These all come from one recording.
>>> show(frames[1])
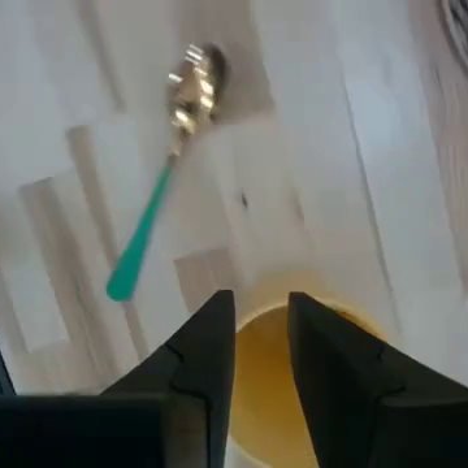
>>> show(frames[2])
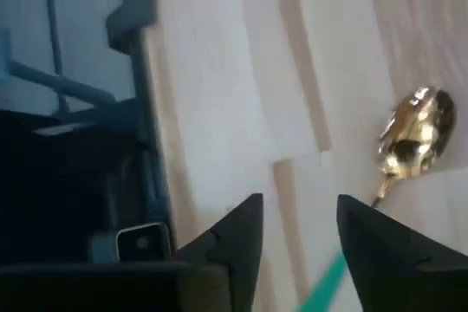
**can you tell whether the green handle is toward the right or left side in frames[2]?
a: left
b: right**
b

